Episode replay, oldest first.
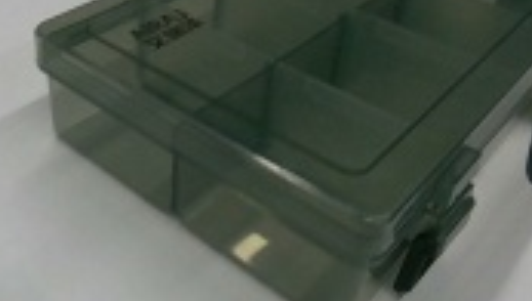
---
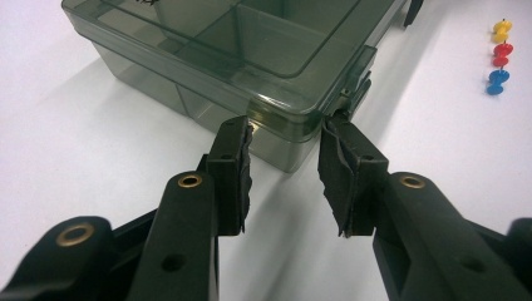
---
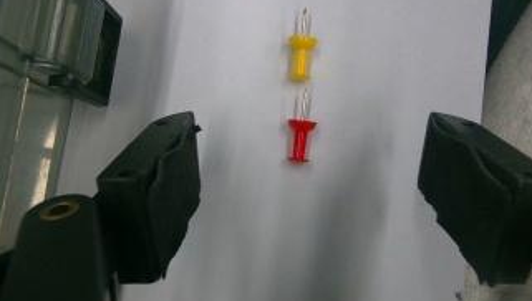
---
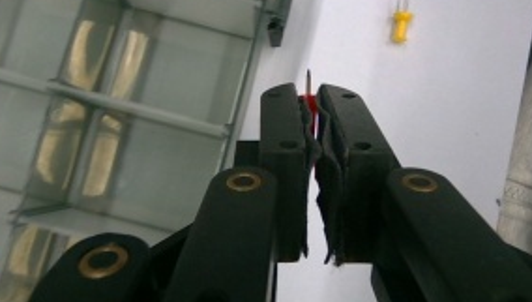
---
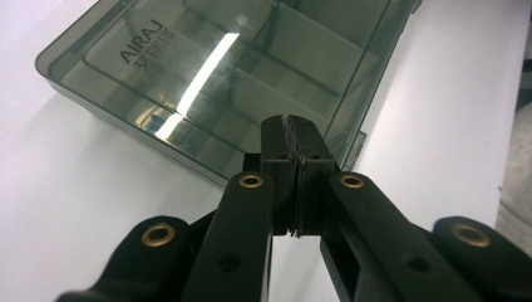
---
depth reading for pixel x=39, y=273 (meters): 0.126
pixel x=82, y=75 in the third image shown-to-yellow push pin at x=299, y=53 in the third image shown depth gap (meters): 0.026
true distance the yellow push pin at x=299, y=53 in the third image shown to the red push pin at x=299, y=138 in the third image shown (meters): 0.026
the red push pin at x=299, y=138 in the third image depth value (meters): 0.110
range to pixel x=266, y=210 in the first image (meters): 0.180
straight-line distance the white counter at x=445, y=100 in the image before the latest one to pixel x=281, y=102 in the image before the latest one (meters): 0.124
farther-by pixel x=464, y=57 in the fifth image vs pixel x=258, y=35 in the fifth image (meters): 0.057
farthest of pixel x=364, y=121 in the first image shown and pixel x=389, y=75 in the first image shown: pixel x=389, y=75 in the first image shown
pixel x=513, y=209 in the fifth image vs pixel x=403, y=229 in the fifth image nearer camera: pixel x=403, y=229 in the fifth image
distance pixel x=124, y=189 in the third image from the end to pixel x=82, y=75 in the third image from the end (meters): 0.039
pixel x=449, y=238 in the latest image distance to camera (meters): 0.060
